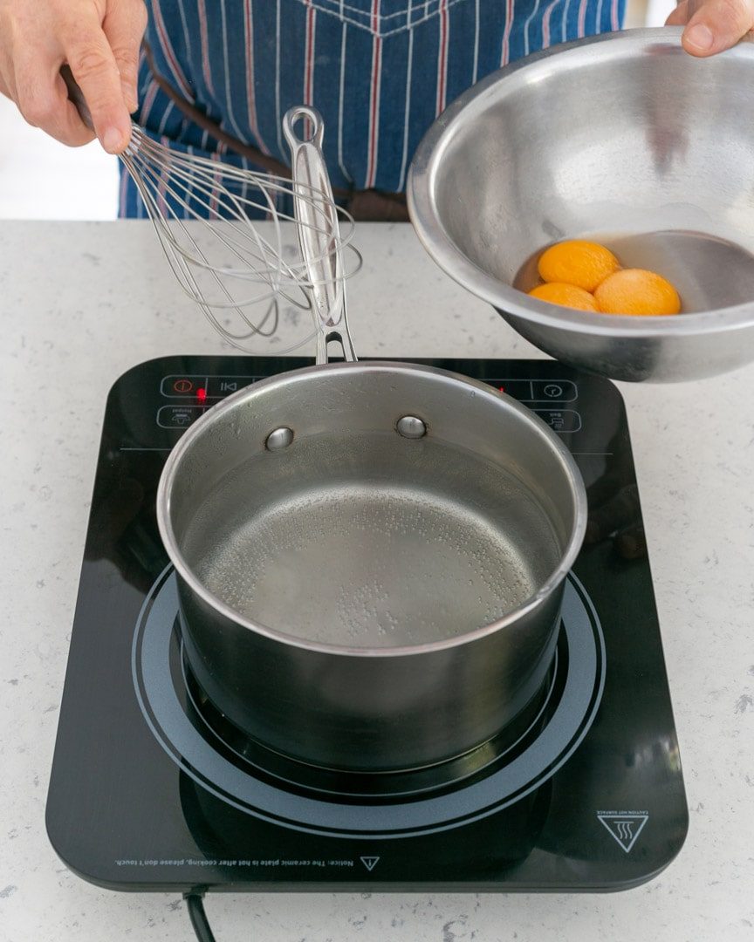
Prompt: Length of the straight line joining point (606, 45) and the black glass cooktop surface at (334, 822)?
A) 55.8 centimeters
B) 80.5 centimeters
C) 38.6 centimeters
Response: C

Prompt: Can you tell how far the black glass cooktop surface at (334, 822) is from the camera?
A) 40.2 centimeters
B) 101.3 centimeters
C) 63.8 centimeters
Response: C

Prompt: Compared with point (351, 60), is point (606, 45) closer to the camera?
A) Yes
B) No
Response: A

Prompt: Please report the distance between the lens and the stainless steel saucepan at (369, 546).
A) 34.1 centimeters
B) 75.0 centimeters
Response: B

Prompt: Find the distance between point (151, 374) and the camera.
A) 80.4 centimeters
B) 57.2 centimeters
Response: A

